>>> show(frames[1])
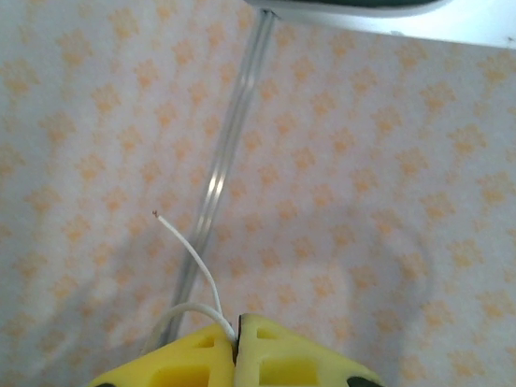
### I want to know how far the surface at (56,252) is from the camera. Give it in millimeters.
648 millimetres

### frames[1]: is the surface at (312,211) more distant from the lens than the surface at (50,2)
yep

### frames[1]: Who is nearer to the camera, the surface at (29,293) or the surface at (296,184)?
the surface at (29,293)

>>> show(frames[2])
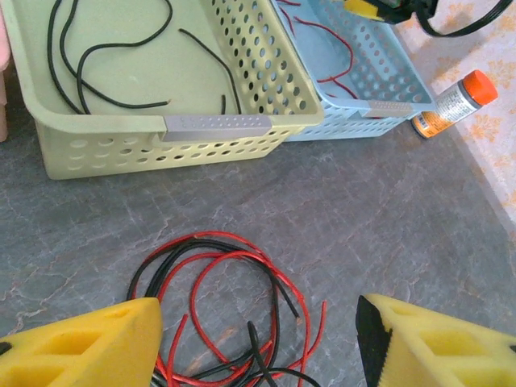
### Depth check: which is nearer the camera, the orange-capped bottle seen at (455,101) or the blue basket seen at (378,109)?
the blue basket

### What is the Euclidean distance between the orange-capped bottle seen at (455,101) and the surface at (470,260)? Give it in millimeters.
230 millimetres

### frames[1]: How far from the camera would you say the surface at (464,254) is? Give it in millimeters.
668 millimetres

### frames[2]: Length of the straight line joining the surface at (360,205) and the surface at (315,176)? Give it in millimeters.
67 millimetres

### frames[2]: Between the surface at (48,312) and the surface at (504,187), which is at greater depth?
the surface at (504,187)

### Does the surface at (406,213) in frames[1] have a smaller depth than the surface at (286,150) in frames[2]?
nope

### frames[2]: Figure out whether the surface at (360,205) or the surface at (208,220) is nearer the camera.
the surface at (208,220)

